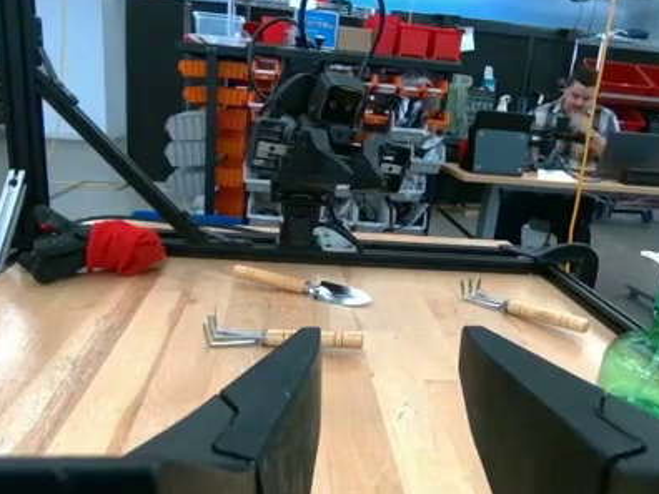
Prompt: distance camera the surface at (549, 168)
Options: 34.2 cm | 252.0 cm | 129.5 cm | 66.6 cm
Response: 252.0 cm

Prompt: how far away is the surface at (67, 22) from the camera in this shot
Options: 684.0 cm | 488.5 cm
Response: 488.5 cm

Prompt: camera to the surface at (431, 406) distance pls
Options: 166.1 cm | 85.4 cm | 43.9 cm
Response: 43.9 cm

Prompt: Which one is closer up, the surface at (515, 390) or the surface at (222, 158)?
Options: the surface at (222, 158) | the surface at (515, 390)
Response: the surface at (515, 390)

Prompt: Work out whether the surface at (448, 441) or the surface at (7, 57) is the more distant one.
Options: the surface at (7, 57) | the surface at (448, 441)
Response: the surface at (7, 57)

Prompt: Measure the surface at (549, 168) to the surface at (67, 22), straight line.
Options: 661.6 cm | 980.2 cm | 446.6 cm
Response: 446.6 cm

